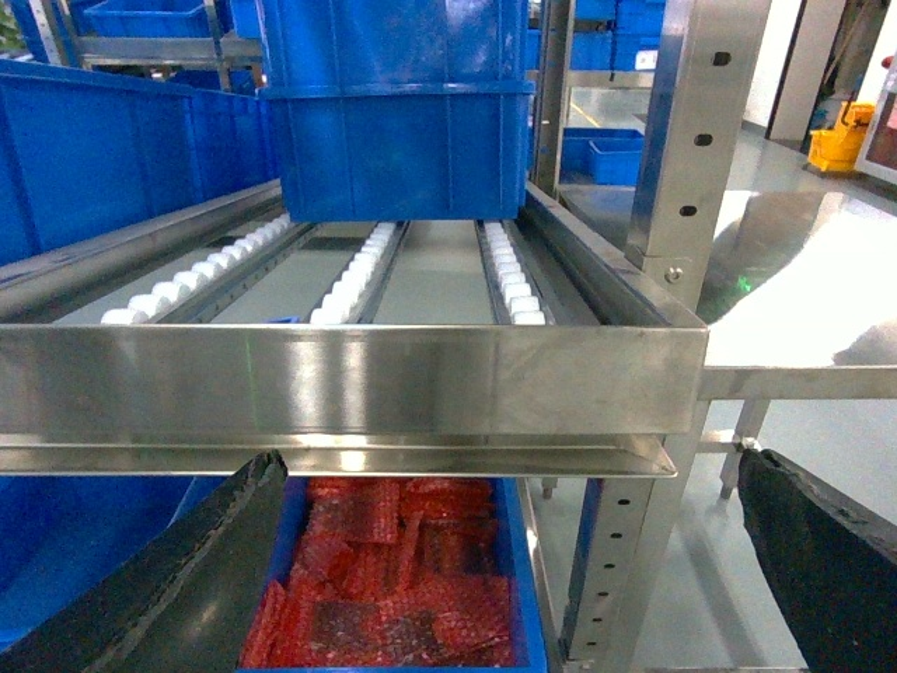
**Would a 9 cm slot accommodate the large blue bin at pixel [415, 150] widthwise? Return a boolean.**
False

